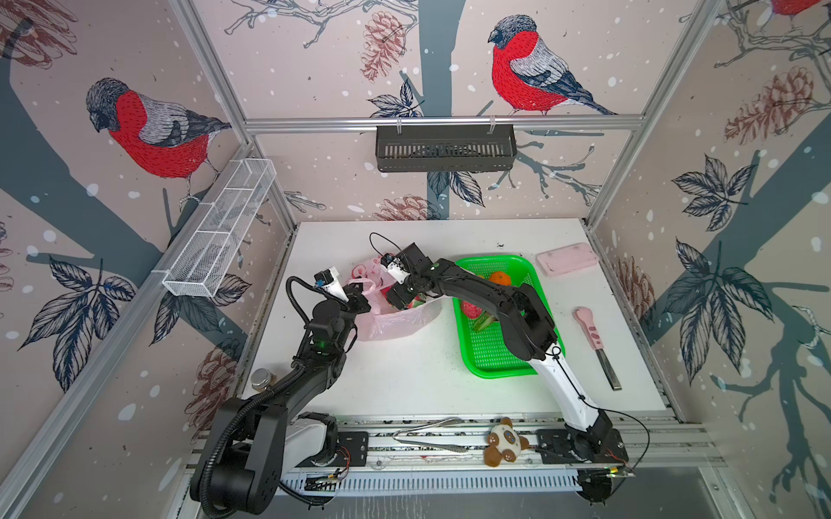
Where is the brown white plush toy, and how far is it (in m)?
(504, 443), 0.725 m
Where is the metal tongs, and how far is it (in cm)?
(401, 435), 77.4 cm
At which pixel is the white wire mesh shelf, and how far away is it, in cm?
(205, 262), 72.7 cm
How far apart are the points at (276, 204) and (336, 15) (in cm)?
67.4
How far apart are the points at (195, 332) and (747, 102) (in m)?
1.347
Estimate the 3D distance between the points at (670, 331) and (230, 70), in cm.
141.0
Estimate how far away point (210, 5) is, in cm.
75.9
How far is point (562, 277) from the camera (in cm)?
108.7
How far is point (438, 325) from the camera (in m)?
0.972
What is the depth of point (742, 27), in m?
0.670
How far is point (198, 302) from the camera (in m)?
0.790
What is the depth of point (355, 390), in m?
0.844
